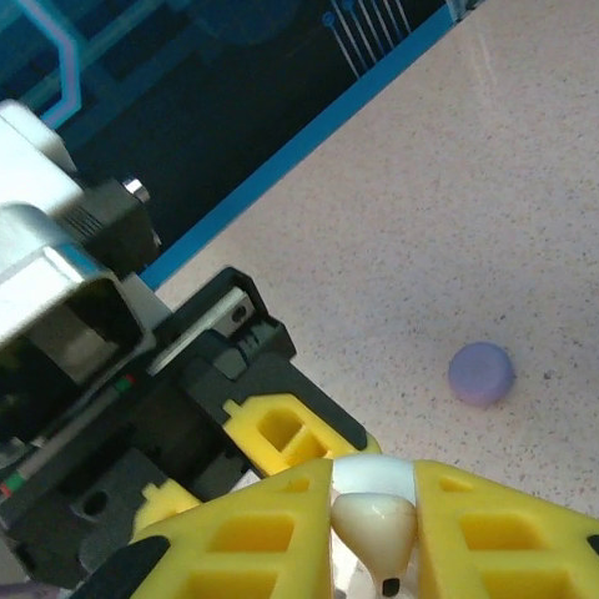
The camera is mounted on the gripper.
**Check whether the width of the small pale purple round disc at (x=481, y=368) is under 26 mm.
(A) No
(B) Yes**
A

